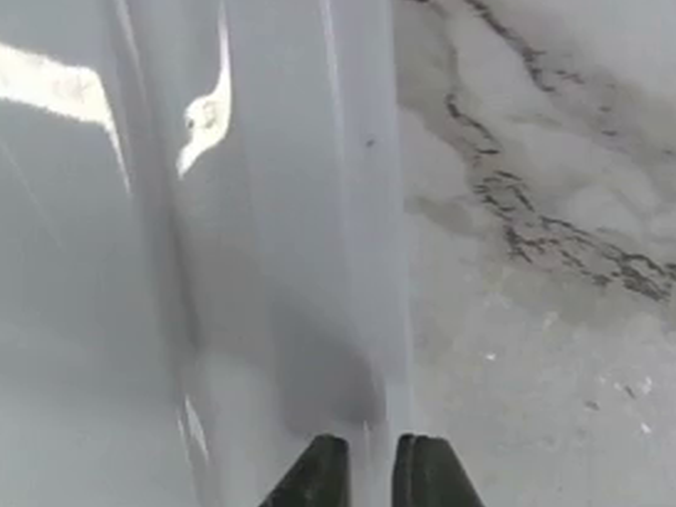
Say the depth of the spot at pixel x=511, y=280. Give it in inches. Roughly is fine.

About 7 inches

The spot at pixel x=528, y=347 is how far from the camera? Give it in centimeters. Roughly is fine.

About 17 centimeters

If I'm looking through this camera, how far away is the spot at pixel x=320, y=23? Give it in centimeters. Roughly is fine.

About 15 centimeters

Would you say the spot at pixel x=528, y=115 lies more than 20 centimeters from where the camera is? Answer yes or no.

No

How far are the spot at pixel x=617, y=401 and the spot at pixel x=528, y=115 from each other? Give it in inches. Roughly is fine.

About 2 inches

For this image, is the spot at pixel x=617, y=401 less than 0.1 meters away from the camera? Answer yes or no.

No

